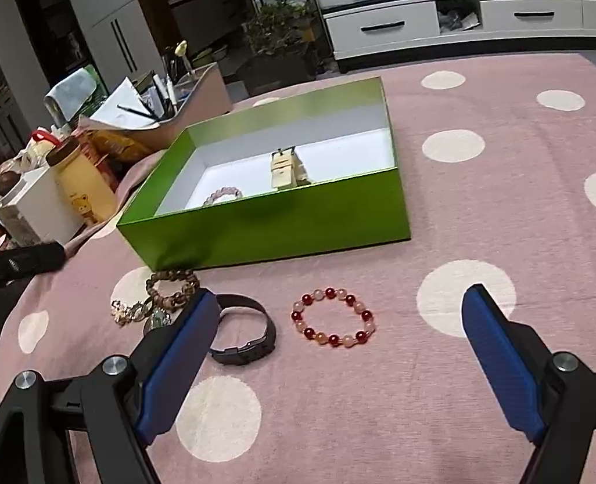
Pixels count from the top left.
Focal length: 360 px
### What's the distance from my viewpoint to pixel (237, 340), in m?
The depth is 0.279 m.

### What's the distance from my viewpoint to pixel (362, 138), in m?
The depth is 0.428 m.

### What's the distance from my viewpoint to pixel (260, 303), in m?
The depth is 0.299 m.

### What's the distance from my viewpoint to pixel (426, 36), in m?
The depth is 1.544 m.

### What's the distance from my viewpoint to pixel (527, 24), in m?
The depth is 1.298 m.

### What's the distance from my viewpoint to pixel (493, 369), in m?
The depth is 0.083 m.

